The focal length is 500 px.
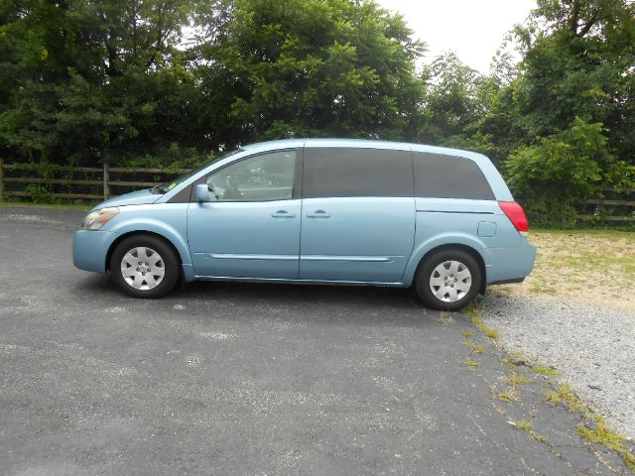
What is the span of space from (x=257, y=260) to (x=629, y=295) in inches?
199

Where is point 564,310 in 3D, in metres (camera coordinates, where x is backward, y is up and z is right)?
(-5.87, -0.86, 2.89)

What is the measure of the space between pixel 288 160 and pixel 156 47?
1216 centimetres

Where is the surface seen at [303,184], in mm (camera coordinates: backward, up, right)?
(-5516, 585, -159)

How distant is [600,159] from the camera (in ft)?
43.1

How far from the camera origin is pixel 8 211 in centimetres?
1262

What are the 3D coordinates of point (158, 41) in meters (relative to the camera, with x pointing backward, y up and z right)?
(-15.73, 6.19, -5.01)

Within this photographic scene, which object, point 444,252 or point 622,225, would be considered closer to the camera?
point 444,252

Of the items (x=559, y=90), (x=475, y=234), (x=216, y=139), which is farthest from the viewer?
(x=216, y=139)

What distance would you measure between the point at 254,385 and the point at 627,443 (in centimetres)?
242

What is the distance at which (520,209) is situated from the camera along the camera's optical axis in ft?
18.3

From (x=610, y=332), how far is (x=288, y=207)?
3.59m

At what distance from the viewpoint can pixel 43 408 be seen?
3.14 m

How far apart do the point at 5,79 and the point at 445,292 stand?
15.5m

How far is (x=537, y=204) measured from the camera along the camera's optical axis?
13320 mm

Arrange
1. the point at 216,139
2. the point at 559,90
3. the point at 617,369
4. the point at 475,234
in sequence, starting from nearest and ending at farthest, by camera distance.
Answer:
the point at 617,369 < the point at 475,234 < the point at 559,90 < the point at 216,139

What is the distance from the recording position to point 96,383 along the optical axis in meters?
3.50

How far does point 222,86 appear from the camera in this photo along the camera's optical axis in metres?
14.8

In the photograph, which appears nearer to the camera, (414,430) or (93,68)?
(414,430)

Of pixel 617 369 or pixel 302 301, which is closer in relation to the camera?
pixel 617 369

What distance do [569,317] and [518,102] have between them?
10.4 meters

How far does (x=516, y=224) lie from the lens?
5520 mm

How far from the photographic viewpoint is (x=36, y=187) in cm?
1484
